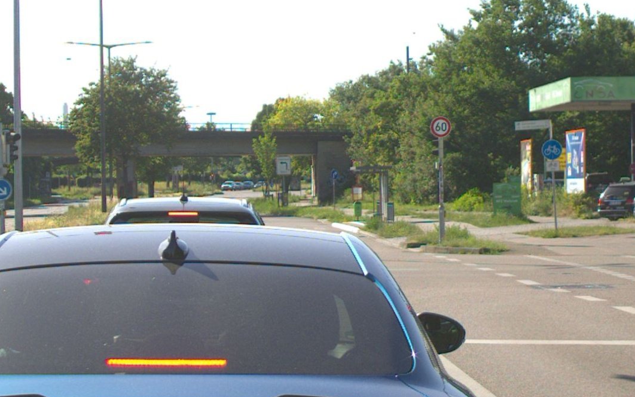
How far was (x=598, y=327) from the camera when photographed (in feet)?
77.4

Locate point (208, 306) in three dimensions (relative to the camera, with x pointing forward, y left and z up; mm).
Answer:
(5072, 270, -265)

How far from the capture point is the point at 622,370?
1811cm

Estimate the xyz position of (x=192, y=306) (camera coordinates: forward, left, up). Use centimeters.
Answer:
(510, 31, -27)

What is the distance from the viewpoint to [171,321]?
464 centimetres

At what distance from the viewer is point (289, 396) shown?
487 centimetres

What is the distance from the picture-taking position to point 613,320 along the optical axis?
24782 millimetres

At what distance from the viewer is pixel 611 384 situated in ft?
55.6

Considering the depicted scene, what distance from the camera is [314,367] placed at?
5.12m

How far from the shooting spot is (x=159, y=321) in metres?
4.71

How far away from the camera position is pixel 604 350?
20129 millimetres

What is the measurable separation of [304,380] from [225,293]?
0.28 metres

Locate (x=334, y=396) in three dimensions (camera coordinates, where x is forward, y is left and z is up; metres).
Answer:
(4.90, -0.04, -0.47)
